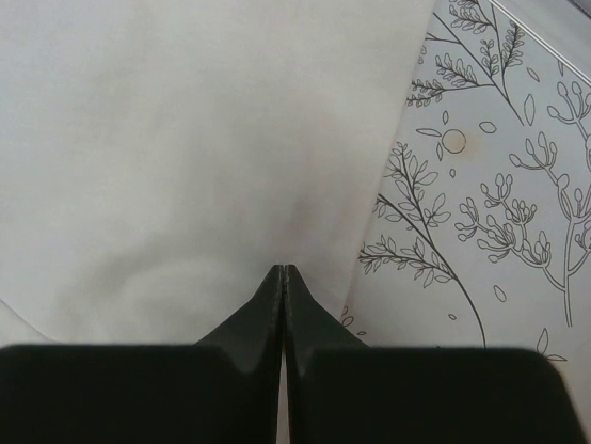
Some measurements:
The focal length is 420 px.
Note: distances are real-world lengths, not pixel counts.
how far is it the spot at pixel [29, 151] to the spot at pixel [350, 219]
Roughly is fine. Say it as you would aloud. Answer: One hundred twenty-two millimetres.
how far is it the spot at pixel [563, 426] to the spot at pixel [319, 216]
Roughly is fine. Say it as you would aloud. Answer: One hundred twenty-six millimetres.
how far is it the spot at pixel [422, 178] to the spot at pixel [340, 195]
Roughly is fine. Say it as you would aloud. Answer: Thirty-one millimetres.
Along the viewing direction, how far away is the spot at pixel [319, 216]? Roughly is fine. Say it as you would aloud. Answer: One hundred fifty-five millimetres.
Has the spot at pixel [29, 151] got more than 70 millimetres of space between it and the camera? True or false? Answer: True.
